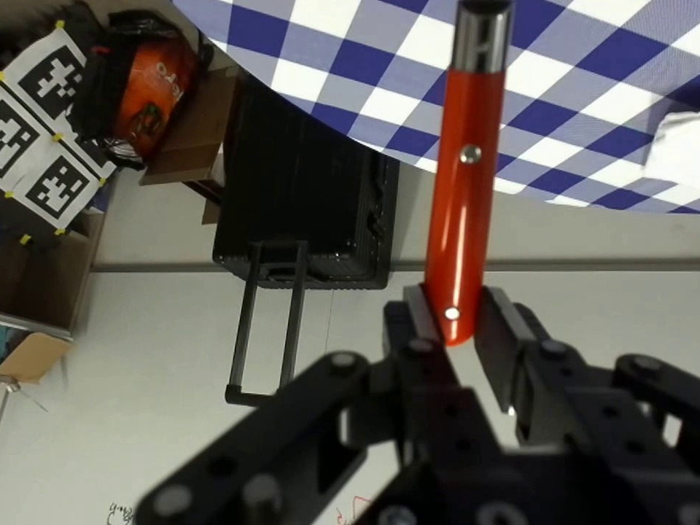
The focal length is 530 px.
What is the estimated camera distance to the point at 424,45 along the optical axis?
38.3 cm

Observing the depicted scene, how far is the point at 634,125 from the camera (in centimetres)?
43.4

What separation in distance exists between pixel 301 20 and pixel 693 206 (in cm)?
43.7

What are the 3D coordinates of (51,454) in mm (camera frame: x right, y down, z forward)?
(-953, 614, 1714)

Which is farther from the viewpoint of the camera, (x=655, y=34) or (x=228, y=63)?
(x=228, y=63)

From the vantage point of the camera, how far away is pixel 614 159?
0.486 metres

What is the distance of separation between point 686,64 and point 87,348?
73.14 inches

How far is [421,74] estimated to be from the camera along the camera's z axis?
413 millimetres

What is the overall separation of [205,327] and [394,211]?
27.12 inches

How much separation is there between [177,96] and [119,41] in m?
0.185

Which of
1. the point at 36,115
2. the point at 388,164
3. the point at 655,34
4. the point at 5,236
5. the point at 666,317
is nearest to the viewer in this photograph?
the point at 655,34

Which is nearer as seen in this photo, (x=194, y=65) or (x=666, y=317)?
(x=666, y=317)

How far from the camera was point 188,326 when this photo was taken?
5.480 feet

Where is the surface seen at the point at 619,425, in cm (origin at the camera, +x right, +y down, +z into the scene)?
(4.8, 2.9, 9.5)

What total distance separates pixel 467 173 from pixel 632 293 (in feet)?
3.992

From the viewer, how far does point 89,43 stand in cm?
140.9

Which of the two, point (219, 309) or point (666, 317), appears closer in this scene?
point (666, 317)

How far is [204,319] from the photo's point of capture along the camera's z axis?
65.28 inches

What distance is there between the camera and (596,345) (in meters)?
1.197

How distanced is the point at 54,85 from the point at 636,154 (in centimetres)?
148.5

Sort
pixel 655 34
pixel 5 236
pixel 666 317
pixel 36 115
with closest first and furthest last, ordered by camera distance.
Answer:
pixel 655 34 < pixel 666 317 < pixel 36 115 < pixel 5 236

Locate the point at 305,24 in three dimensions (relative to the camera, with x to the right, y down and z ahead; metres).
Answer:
(-0.032, -0.169, 0.379)

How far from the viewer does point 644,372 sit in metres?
0.118
